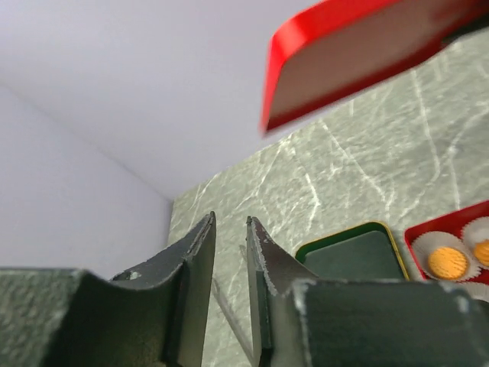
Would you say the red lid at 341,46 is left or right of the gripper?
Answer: right
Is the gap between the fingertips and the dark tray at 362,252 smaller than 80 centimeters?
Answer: yep
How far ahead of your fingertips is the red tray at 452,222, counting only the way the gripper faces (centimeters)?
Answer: around 15.6 centimeters
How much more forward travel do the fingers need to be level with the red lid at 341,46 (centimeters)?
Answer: around 5.6 centimeters
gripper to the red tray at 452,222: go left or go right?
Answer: right
